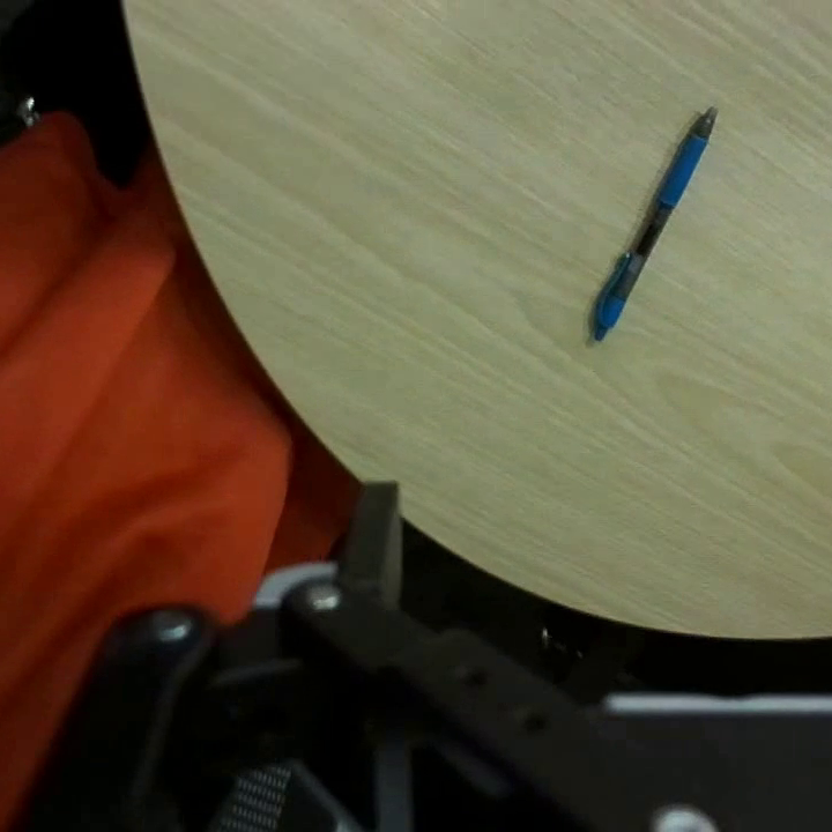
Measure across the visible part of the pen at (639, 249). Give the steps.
Actual size ≈ 14.3 cm
Edge pixels: (592, 338), (715, 108)
Size in pixels = √((715 - 592)² + (338 - 108)²) = 261 px
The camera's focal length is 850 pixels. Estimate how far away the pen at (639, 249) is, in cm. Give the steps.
Depth = focal length · actual size / size in pixels = 850 · 14.3 / 261 = 46.6 cm
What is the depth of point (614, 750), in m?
0.078
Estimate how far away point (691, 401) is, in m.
0.559
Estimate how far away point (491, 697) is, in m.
0.089
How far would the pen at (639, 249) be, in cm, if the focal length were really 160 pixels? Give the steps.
Depth = focal length · actual size / size in pixels = 160 · 14.3 / 261 = 8.8 cm
